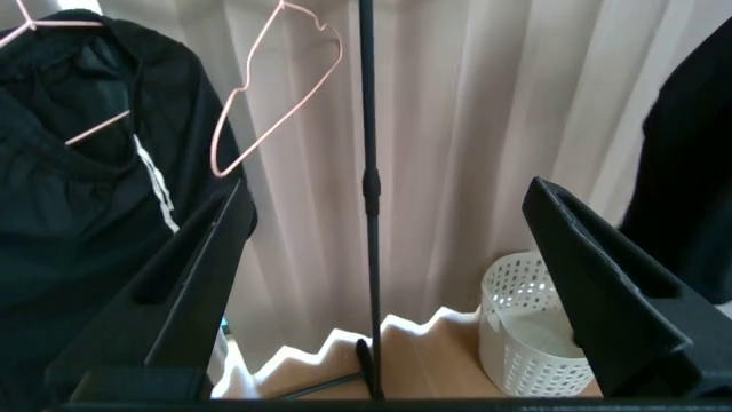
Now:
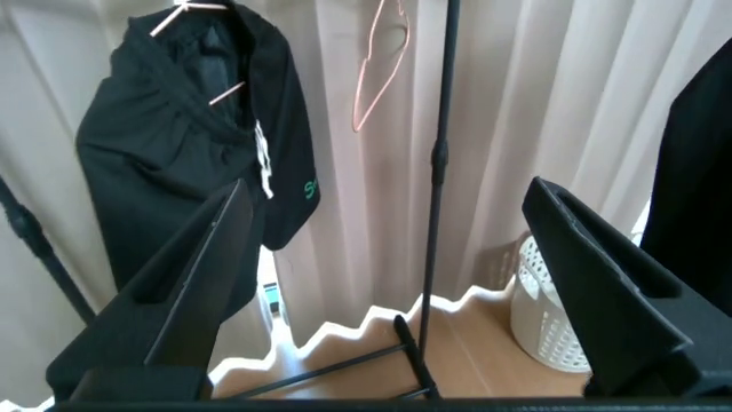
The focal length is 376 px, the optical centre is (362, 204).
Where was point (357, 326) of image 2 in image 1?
[315, 351]
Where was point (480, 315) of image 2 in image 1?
[449, 339]
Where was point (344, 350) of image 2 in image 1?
[303, 376]
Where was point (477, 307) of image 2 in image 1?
[446, 330]
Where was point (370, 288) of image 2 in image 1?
[328, 308]
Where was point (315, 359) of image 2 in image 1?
[271, 386]
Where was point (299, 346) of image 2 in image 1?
[252, 371]
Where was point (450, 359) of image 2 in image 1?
[411, 388]
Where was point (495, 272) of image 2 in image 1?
[465, 293]
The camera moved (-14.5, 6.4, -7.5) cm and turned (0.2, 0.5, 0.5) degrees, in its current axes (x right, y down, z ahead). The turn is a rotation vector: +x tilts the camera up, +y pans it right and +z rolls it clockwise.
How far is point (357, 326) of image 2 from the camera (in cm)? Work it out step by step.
Same point in image 1: (315, 351)
Lens distortion: small
With the camera's turn undone = (315, 351) rotated by (-0.2, -0.5, -0.5) degrees = (313, 353)
Shift in x = 313 - 357 = -44 px
Pixels from centre = 313 - 362 = -49 px
Depth = (focal length * move right - pixels from centre * move ahead) / shift = (376 * (-14.5) - (-49) * (-7.5)) / (-44) = (-5452 - 367.5) / (-44) = -5819.5 / (-44) = 132.3 cm
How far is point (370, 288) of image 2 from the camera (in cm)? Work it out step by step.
Same point in image 1: (328, 308)
Lens distortion: small
With the camera's turn undone = (328, 308) rotated by (-0.2, -0.5, -0.5) degrees = (326, 310)
Shift in x = 326 - 370 = -44 px
Pixels from centre = 326 - 362 = -36 px
Depth = (focal length * move right - pixels from centre * move ahead) / shift = (376 * (-14.5) - (-36) * (-7.5)) / (-44) = (-5452 - 270) / (-44) = -5722 / (-44) = 130.0 cm
